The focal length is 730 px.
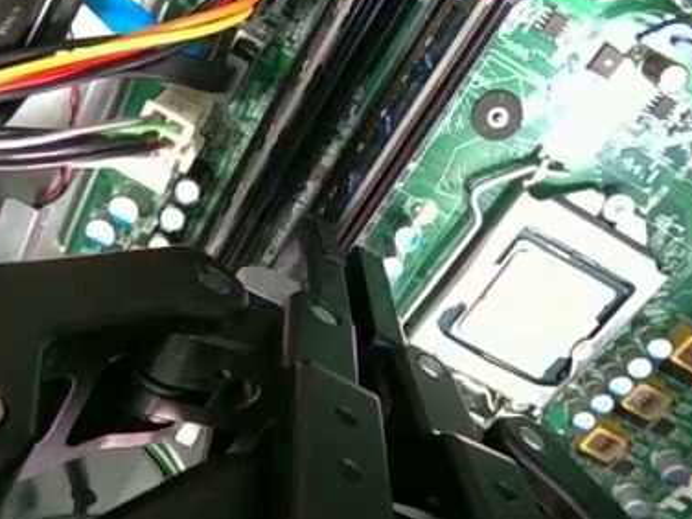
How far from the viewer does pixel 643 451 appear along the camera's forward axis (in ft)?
0.737

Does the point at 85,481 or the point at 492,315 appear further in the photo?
the point at 85,481

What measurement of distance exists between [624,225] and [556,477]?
0.092 m

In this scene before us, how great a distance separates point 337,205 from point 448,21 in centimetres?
5.0

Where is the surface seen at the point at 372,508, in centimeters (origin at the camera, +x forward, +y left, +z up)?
(7.9, -0.3, -2.8)

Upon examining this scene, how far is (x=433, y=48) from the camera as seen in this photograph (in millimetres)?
169

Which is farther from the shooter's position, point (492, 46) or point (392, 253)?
point (392, 253)

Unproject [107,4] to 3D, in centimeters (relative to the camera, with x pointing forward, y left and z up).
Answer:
(13.5, 4.4, 4.7)

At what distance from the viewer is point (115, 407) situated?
106mm

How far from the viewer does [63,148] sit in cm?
14.0

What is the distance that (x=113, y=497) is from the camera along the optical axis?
25.5cm

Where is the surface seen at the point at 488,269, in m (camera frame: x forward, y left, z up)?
(0.194, -0.036, -0.003)

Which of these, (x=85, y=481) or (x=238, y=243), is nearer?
(x=238, y=243)

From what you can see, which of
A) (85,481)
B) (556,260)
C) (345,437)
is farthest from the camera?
(85,481)

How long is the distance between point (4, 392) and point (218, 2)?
93mm

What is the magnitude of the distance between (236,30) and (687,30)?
0.321 ft

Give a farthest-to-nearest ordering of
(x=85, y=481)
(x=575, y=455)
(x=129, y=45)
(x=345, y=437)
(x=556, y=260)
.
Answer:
(x=85, y=481)
(x=575, y=455)
(x=556, y=260)
(x=129, y=45)
(x=345, y=437)

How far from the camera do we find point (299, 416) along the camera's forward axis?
89 mm

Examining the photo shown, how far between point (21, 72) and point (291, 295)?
0.062 meters

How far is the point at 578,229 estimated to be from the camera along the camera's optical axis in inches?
7.41

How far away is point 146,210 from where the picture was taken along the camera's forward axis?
0.189 meters

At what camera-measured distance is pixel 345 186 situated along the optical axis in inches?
7.29

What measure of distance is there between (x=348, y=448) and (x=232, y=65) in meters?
0.093
